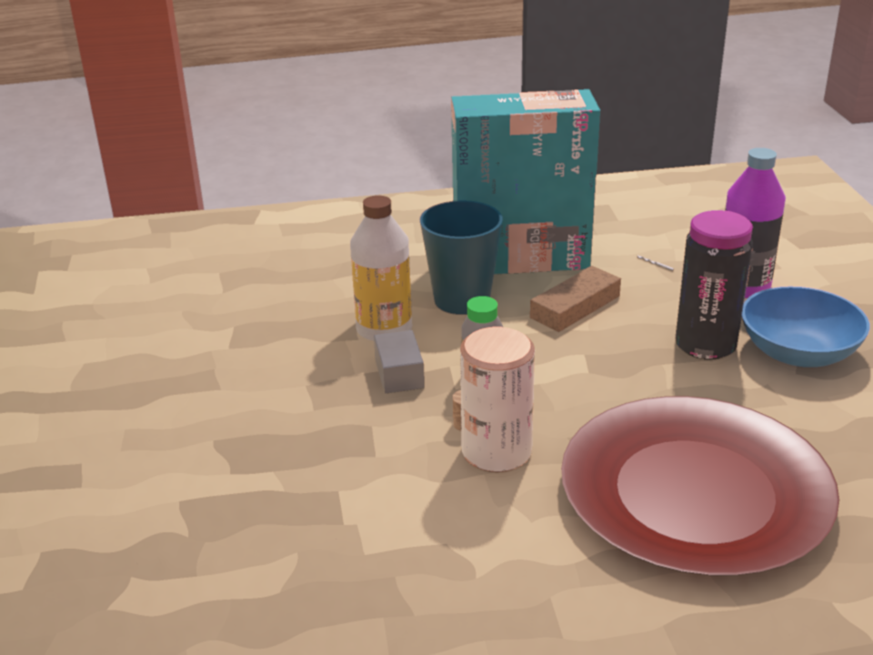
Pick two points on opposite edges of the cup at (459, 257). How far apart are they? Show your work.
True size ≈ 7.7 cm
Edge pixels: (428, 263), (497, 250)
Size in pixels = √((497 − 428)² + (263 − 250)²) = 70 px
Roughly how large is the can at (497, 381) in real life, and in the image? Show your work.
True size ≈ 13.2 cm
Edge pixels: (497, 327), (497, 471)
Size in pixels = 471 − 327 = 144 px
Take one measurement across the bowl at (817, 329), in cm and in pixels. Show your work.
True size ≈ 12.4 cm
Edge pixels: (742, 314), (864, 339)
Size in pixels = √((864 − 742)² + (339 − 314)²) = 125 px
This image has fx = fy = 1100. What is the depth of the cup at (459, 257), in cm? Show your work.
Depth = focal length × true size / size in pixels = 1100 × 7.7 / 70 = 121.0 cm
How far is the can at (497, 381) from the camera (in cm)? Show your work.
Depth = focal length × true size / size in pixels = 1100 × 13.2 / 144 = 100.8 cm
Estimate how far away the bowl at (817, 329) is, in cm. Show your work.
Depth = focal length × true size / size in pixels = 1100 × 12.4 / 125 = 109.1 cm
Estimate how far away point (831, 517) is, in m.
0.93
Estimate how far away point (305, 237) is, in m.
1.42
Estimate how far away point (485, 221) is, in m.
1.25
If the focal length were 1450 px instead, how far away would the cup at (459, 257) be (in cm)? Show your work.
Depth = focal length × true size / size in pixels = 1450 × 7.7 / 70 = 159.5 cm
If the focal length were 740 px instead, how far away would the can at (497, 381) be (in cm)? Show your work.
Depth = focal length × true size / size in pixels = 740 × 13.2 / 144 = 67.8 cm
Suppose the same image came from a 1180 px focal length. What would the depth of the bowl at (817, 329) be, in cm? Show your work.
Depth = focal length × true size / size in pixels = 1180 × 12.4 / 125 = 117.1 cm
